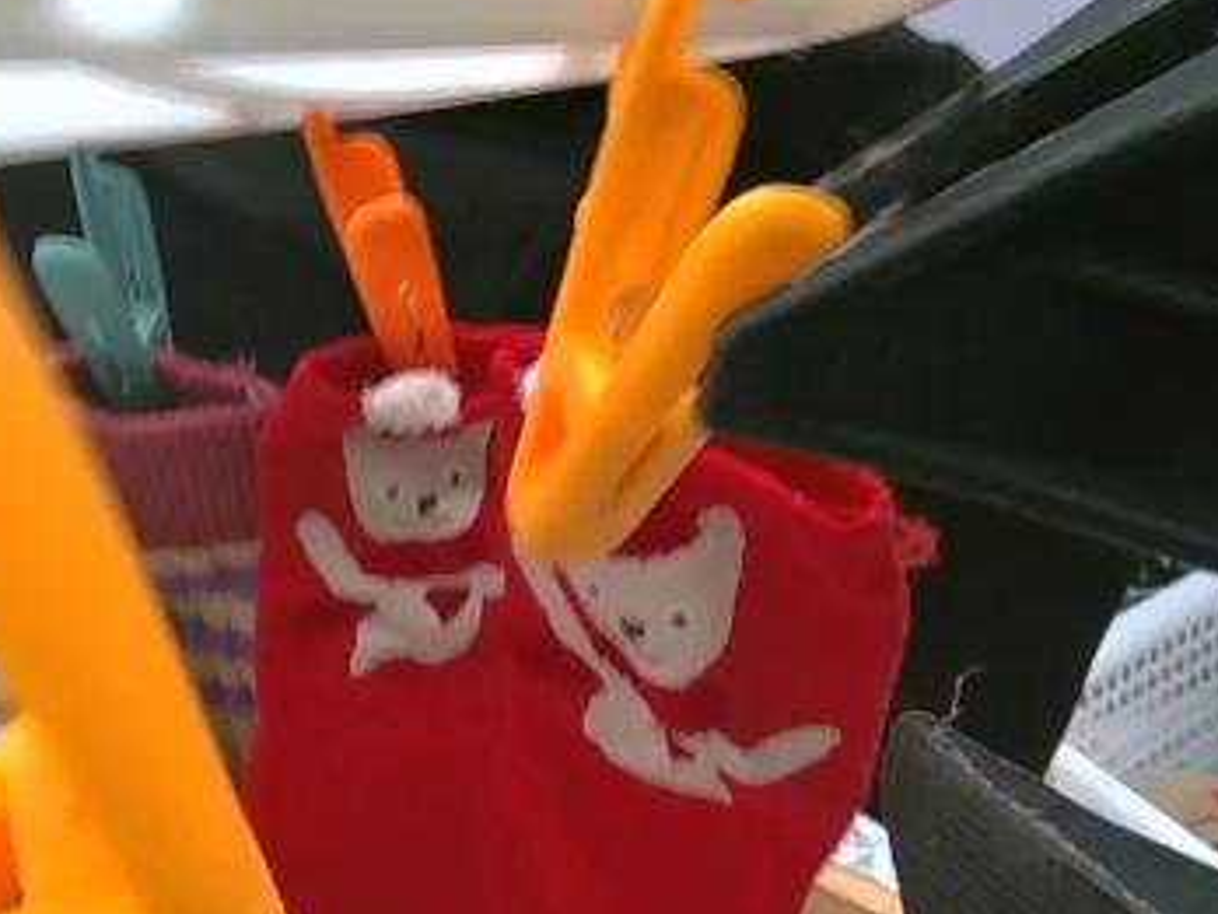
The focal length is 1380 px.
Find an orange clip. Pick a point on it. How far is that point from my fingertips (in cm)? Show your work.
Where the fingertips would meet: at (526, 739), depth ≈ 14.9 cm
Orange clip: at (376, 218), depth ≈ 24.4 cm
Ahead = object depth - fingertip depth = 24.4 - 14.9 = 9.5 cm
Right of the fingertips ≈ -2.8 cm
Down from the fingertips ≈ -8.1 cm
Total distance = √(ahead² + right² + down²) = √(9.5² + (-2.8)² + (-8.1)²) = 12.8 cm
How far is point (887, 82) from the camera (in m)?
0.252
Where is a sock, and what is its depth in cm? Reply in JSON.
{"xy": [701, 674], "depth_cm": 24.1}
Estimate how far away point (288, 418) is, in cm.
26.3
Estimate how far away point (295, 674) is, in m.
0.312
